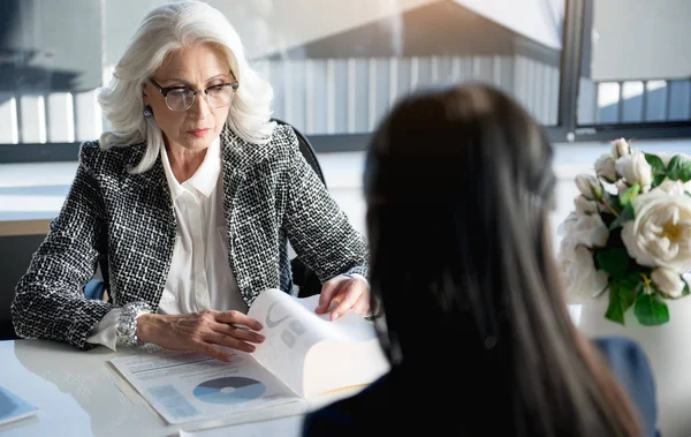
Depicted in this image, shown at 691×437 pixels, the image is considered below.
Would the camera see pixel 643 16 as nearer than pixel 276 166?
No

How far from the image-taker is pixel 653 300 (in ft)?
3.93

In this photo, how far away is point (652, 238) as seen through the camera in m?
1.17

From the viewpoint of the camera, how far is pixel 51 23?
294 centimetres

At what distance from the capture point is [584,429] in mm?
725

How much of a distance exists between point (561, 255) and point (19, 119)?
2286 millimetres

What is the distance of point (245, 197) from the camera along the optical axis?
1901 mm

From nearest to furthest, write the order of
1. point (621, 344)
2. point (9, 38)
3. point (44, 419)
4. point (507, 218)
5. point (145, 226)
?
point (507, 218) → point (621, 344) → point (44, 419) → point (145, 226) → point (9, 38)

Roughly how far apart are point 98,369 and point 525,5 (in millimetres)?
2377

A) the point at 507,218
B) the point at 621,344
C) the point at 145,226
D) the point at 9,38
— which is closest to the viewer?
the point at 507,218

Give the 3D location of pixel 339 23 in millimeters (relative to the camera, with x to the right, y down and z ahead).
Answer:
(-23, -694, 3178)

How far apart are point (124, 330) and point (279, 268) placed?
489 mm

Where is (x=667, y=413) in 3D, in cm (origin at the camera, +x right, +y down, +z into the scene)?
(43, 26, 119)

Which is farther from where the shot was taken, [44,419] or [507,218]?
[44,419]

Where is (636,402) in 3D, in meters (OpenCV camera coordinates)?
(0.32, 0.20, 0.97)

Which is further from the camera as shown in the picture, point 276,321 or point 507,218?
point 276,321

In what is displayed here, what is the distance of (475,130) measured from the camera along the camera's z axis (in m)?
0.69

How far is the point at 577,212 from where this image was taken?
1.27 metres

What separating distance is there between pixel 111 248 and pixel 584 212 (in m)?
1.02

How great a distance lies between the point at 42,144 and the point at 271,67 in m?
0.83

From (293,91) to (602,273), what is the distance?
215 centimetres

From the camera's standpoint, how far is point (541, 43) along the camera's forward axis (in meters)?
3.38

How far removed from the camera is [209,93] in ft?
6.05
